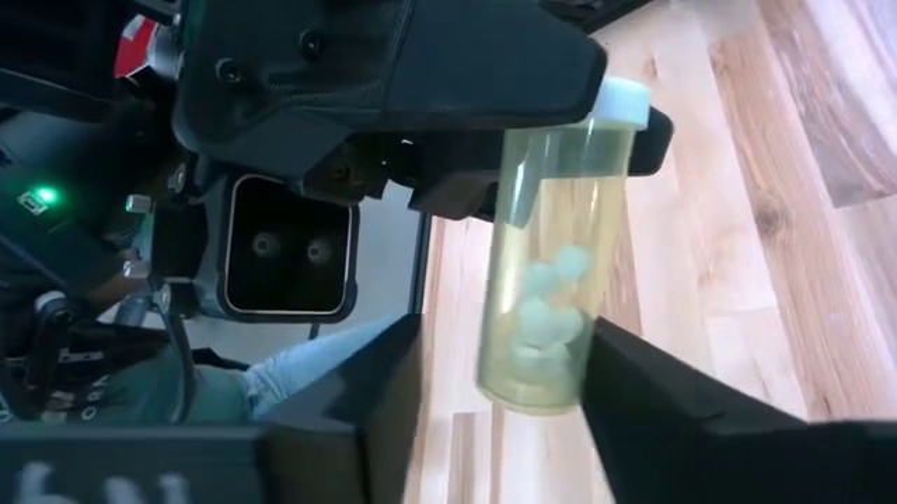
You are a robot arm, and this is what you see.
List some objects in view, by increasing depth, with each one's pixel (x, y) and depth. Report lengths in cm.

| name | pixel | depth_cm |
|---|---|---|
| white pill | [571, 263] | 8.8 |
| white pill | [540, 277] | 9.0 |
| white pill | [536, 326] | 9.1 |

